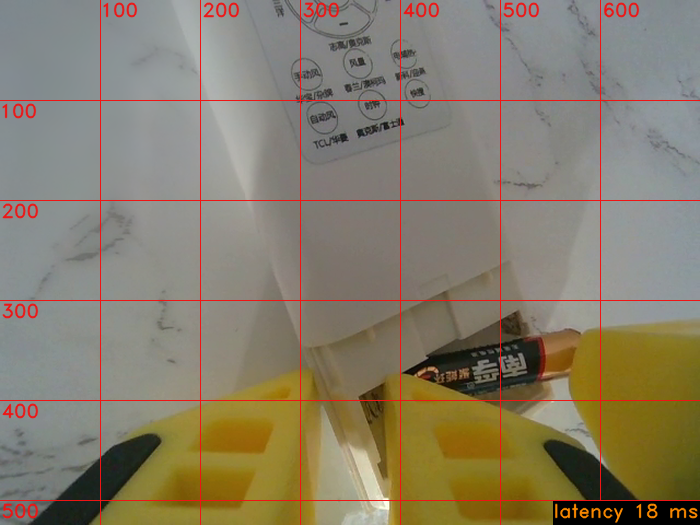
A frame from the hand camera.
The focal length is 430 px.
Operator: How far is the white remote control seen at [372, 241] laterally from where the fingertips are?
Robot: 0.4 centimetres to the right.
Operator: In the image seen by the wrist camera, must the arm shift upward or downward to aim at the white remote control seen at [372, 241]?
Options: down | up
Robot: up
